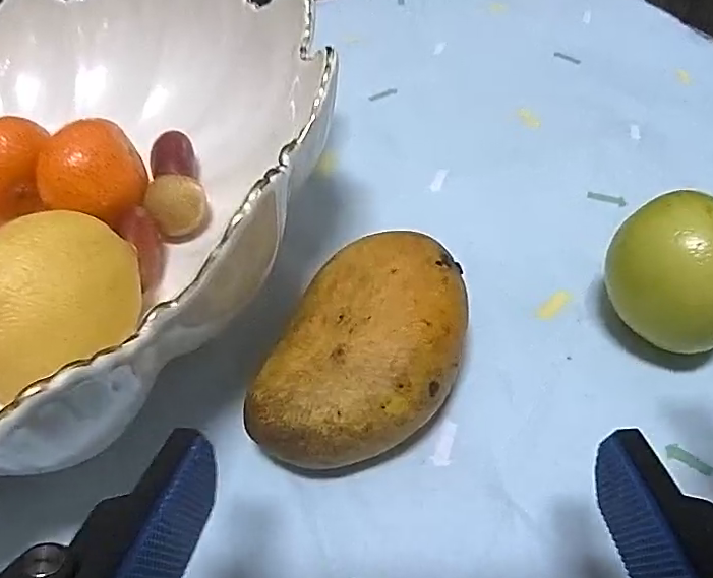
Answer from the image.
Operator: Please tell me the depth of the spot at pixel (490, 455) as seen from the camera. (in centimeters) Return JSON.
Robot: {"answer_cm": 16.4}
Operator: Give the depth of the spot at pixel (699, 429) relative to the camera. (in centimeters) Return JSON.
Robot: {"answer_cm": 15.8}
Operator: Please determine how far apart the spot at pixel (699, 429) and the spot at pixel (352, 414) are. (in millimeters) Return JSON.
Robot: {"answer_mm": 101}
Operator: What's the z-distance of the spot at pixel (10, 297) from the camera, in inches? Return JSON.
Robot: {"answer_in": 5.7}
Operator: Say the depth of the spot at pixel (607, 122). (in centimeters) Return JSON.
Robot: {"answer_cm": 26.0}
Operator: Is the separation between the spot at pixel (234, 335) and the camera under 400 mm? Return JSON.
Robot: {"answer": true}
